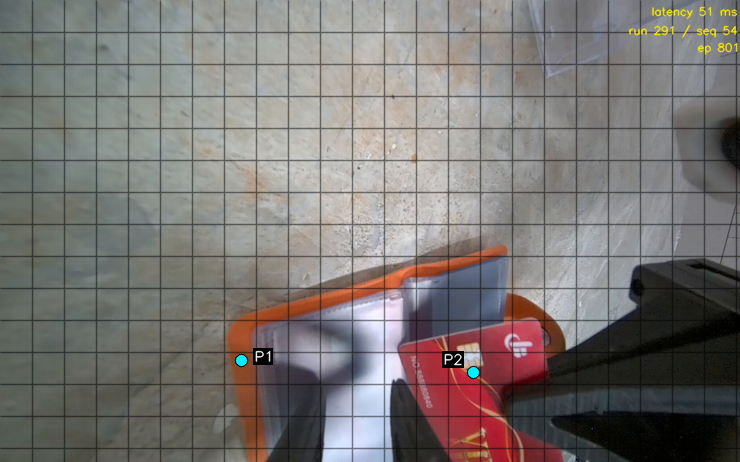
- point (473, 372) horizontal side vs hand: right
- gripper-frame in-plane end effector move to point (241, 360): left by 3.7 centimeters, up by 1.7 centimeters
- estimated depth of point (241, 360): 8.6 centimeters
